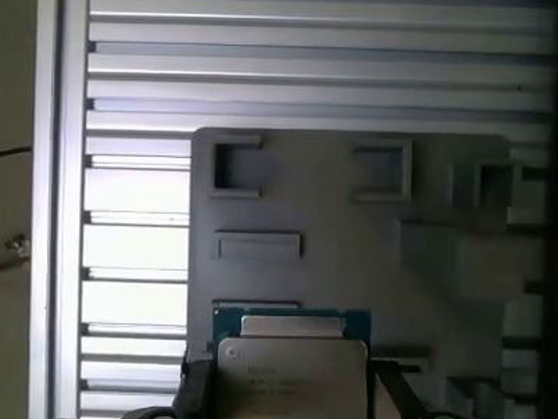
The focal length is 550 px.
What is the distance between the camera and the spot at [551, 183], in m? Return JSON.
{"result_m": 0.388}
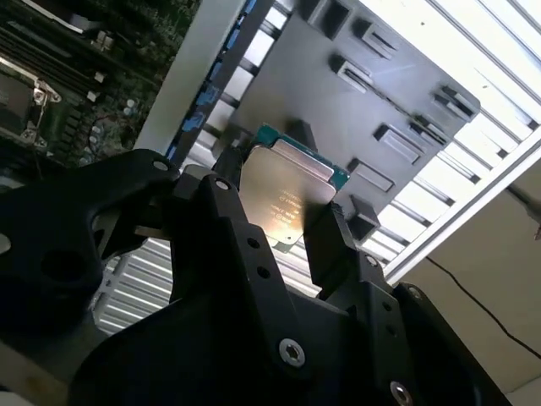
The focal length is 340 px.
What is the distance between the camera and the spot at [306, 57], in m? Return JSON.
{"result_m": 0.324}
